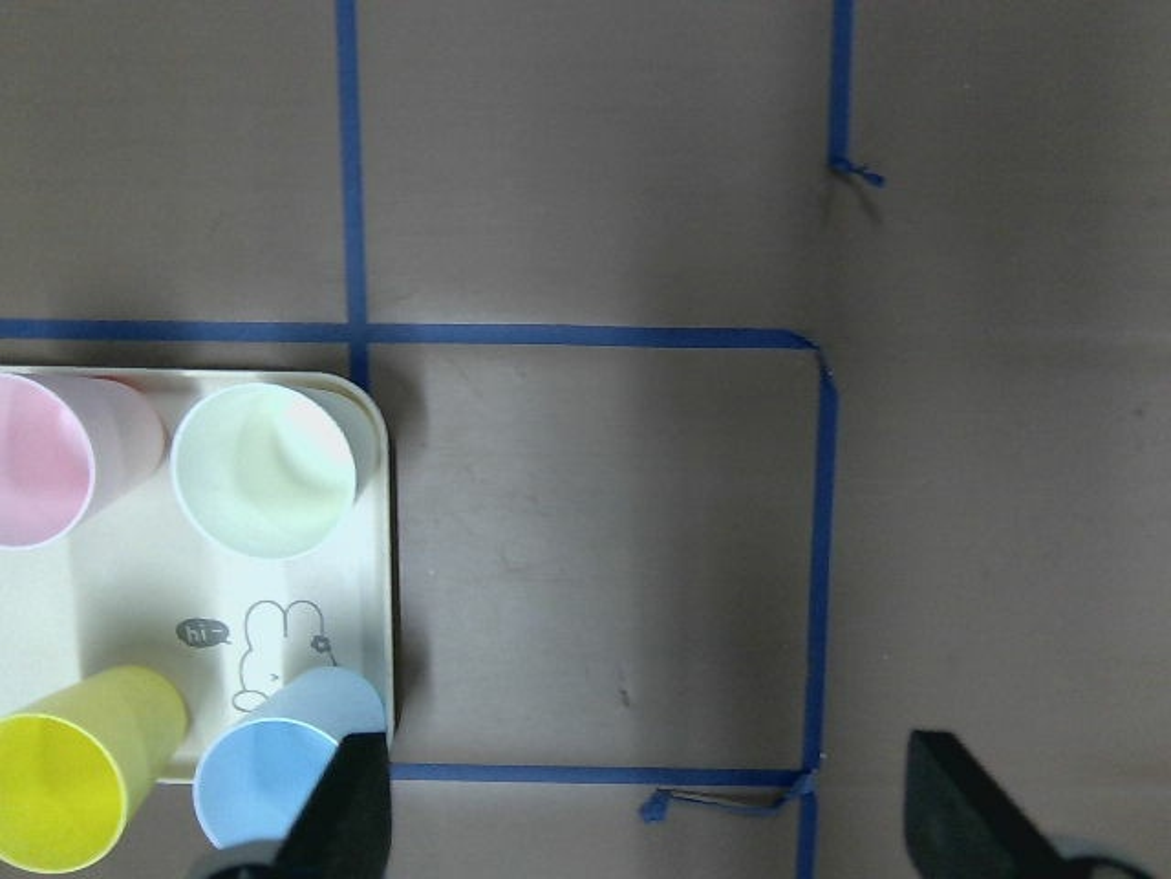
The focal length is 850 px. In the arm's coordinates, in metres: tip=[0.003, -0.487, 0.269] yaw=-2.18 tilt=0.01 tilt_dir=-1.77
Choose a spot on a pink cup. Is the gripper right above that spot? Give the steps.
Pink cup: pixel (70, 466)
Spot straight below the gripper: (615, 492)
Gap right in the image ≈ -0.274 m
Gap up in the image ≈ 0.022 m
Image right, in the arm's axes = (cos(yaw), sin(yaw)) = (cos(-2.18), sin(-2.18)) = (-0.572, -0.820)
Image up, in the arm's axes = (-sin(yaw), cos(yaw)) = (0.820, -0.572)
Move = gap right × image right + gap up × image up = -0.274 × (-0.572, -0.820) + 0.022 × (0.820, -0.572) = (0.175, 0.212) m
Target = tip + move = (0.003, -0.487) + (0.175, 0.212) = (0.178, -0.275) m
Length of the move = √(0.175² + 0.212²) = 0.275 m
Lined up (within 0.02 m)? 0.275 ≥ 0.02, so no
